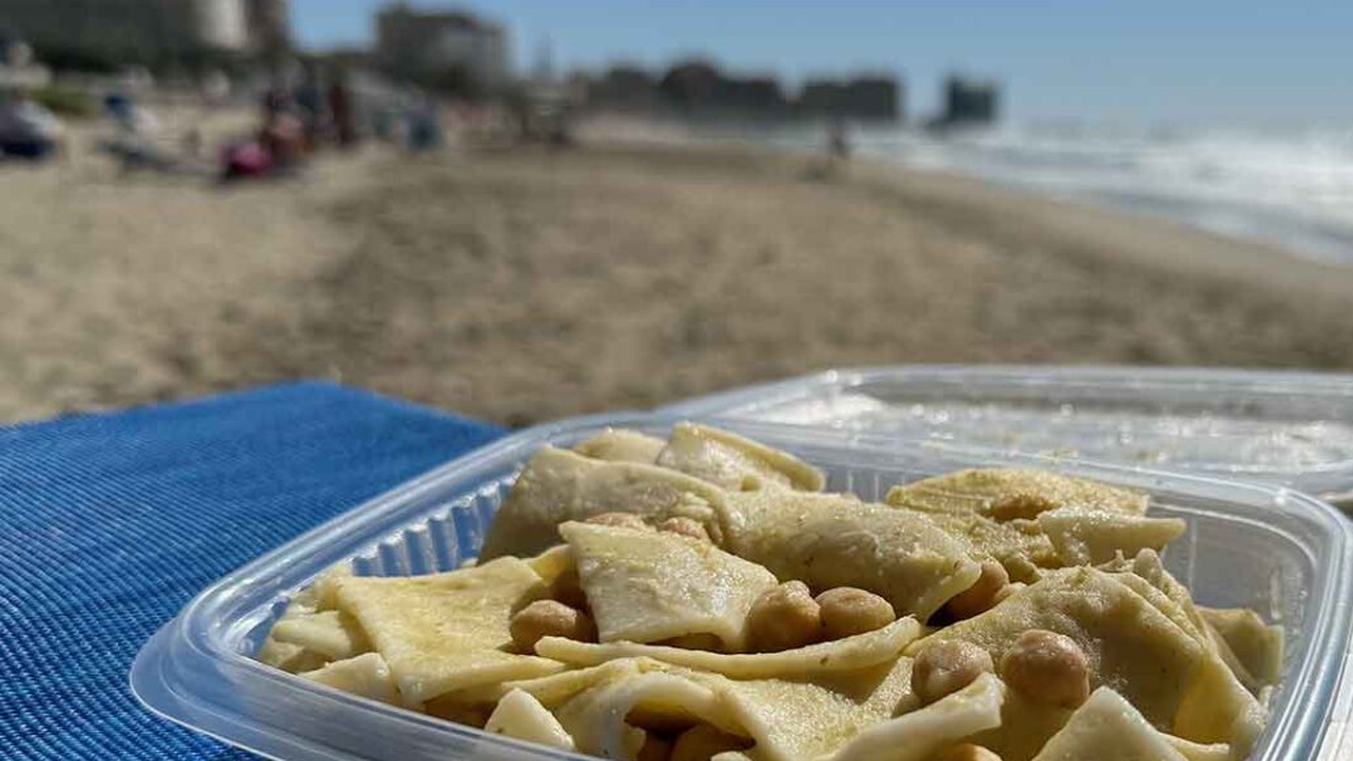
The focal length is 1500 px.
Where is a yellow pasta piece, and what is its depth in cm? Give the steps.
Position in the image: (752, 664)
Edge pixels: (537, 651), (920, 634)
Apparent size = sqrt((920 - 537)^2 + (651 - 634)^2) = 383 px
True size ≈ 5.1 cm
Depth = focal length * true size / apparent size = 1500 * 5.1 / 383 = 20.0 cm
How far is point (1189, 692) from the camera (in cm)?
20.4
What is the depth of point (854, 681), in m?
0.198
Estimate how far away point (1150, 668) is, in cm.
19.9
